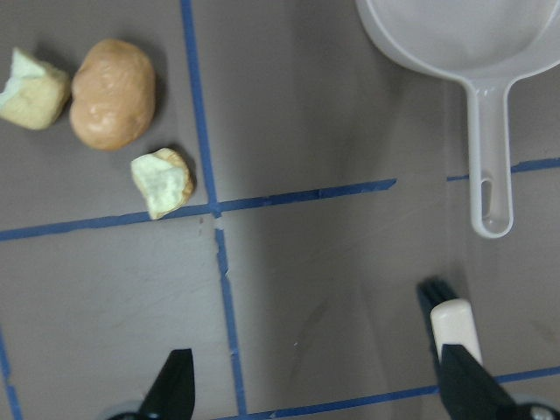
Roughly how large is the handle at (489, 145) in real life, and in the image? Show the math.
True size ≈ 13.5 cm
Edges: (489, 80), (491, 237)
Size in the image = √((491 - 489)² + (237 - 80)²) = 157 px
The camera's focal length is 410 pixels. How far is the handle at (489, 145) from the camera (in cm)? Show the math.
Distance = focal length · true size / size in the image = 410 · 13.5 / 157 = 35.3 cm
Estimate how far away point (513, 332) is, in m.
0.453
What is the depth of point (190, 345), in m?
0.435
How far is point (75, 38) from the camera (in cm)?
37.2
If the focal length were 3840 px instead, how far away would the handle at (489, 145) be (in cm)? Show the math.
Distance = focal length · true size / size in the image = 3840 · 13.5 / 157 = 330.2 cm
